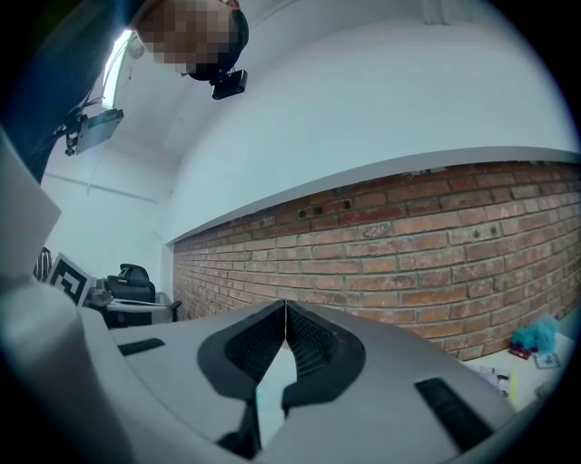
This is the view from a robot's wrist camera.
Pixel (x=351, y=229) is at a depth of 470 millimeters.
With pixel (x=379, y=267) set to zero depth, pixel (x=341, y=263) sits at 75 millimeters.
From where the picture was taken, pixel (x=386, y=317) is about 354 millimeters away.
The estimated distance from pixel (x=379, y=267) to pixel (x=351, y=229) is 162 millimeters.
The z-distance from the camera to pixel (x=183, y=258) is 1471 millimeters.
